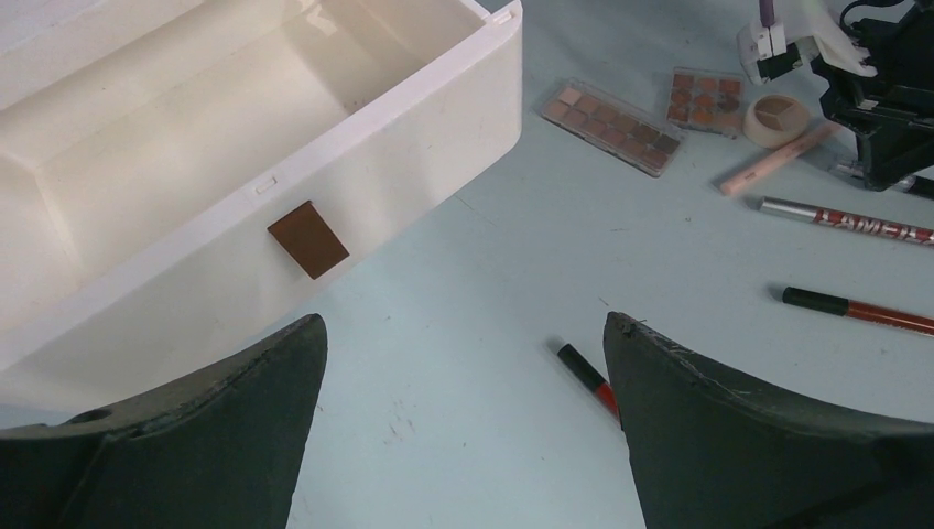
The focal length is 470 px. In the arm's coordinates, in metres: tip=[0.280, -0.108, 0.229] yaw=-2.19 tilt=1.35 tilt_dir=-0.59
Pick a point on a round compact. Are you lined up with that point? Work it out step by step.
Round compact: at (777, 120)
Spot straight below the gripper: (508, 425)
Offset right in the image ≈ 0.248 m
Offset up in the image ≈ 0.245 m
Image right, in the arm's axes = (cos(yaw), sin(yaw)) = (cos(-2.19), sin(-2.19)) = (-0.580, -0.814)
Image up, in the arm's axes = (-sin(yaw), cos(yaw)) = (0.814, -0.580)
Move = offset right × image right + offset up × image up = 0.248 × (-0.580, -0.814) + 0.245 × (0.814, -0.580) = (0.056, -0.344) m
Target = tip + move = (0.280, -0.108) + (0.056, -0.344) = (0.336, -0.452) m
Distance to move = √(0.056² + (-0.344)²) = 0.349 m
Lined up (within 0.02 m)? 0.349 ≥ 0.02, so no
